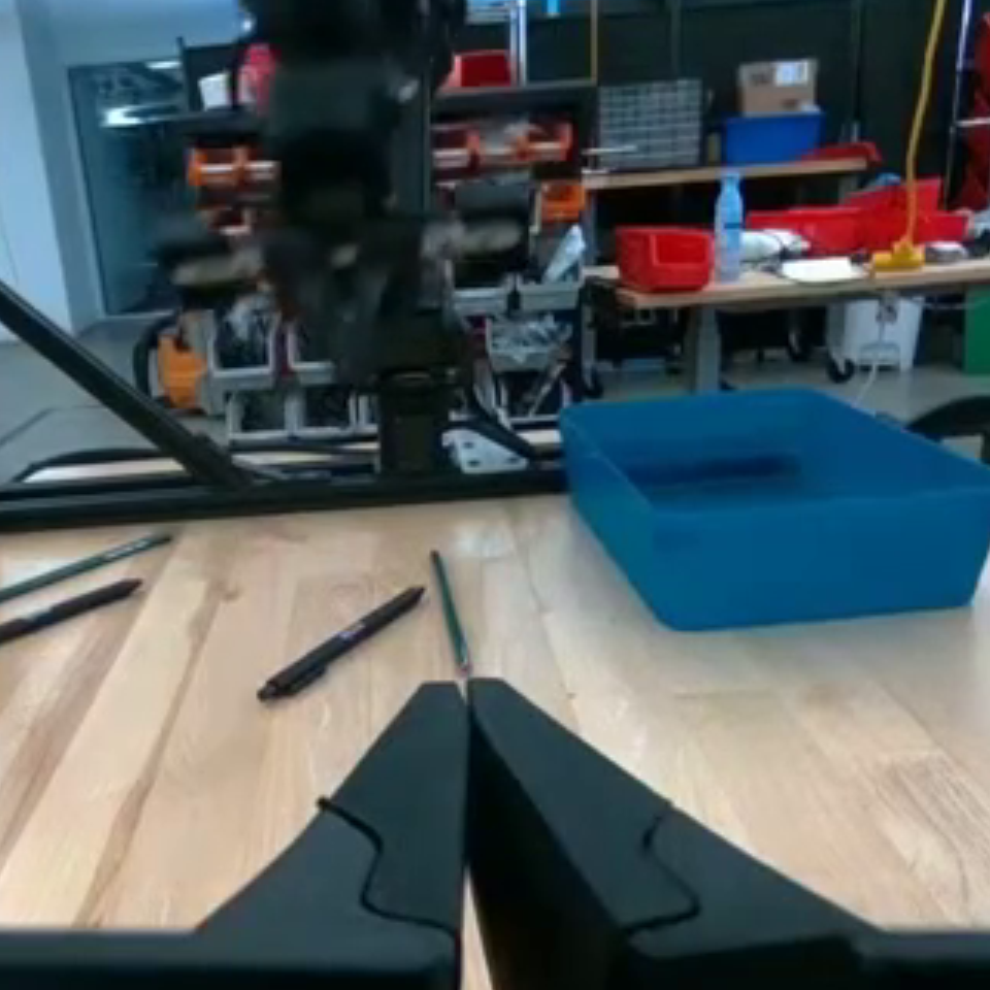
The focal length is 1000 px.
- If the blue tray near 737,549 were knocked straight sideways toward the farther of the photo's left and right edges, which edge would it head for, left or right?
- Left.
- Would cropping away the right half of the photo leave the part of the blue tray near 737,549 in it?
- No.
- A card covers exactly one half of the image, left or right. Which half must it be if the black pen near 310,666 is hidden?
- Left.
